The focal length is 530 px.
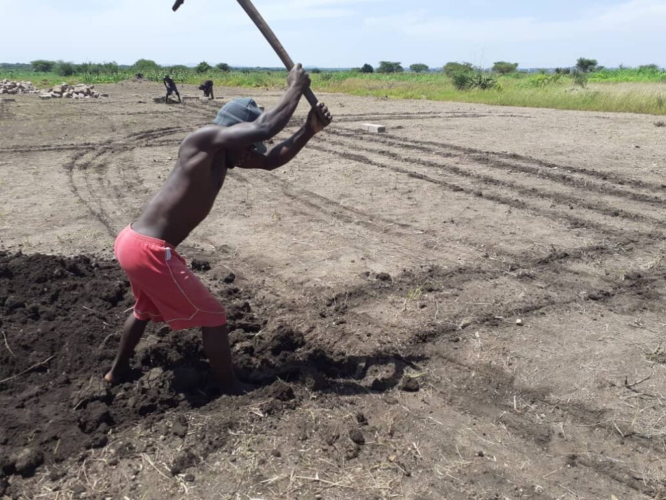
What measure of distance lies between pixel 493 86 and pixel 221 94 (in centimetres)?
1457

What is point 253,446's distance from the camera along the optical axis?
282cm

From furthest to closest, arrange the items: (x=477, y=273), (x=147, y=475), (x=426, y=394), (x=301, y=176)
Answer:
(x=301, y=176) → (x=477, y=273) → (x=426, y=394) → (x=147, y=475)

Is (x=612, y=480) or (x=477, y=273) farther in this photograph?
(x=477, y=273)

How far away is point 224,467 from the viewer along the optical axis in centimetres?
268

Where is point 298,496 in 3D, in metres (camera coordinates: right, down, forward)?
(-0.16, 1.16, 2.52)

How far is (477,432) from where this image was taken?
2992 mm

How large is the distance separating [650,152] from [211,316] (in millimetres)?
10411

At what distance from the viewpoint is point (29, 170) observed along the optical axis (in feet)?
30.7

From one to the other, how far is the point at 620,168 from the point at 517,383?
283 inches

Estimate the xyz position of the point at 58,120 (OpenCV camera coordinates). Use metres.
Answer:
(-8.36, -3.94, 16.25)

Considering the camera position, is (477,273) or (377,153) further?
(377,153)

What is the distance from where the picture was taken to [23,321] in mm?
3877

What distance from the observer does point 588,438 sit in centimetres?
295

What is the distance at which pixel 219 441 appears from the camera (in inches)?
112

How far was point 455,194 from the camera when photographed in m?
7.72

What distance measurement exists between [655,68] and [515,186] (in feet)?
197

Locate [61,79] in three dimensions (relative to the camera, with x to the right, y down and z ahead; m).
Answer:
(-24.26, -15.20, 47.62)

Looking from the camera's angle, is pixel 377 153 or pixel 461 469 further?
pixel 377 153

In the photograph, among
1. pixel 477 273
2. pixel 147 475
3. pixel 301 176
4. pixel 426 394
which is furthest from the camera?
pixel 301 176

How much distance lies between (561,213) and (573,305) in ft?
8.78

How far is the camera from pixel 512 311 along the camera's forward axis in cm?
436

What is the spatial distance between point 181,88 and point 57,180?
90.9 feet
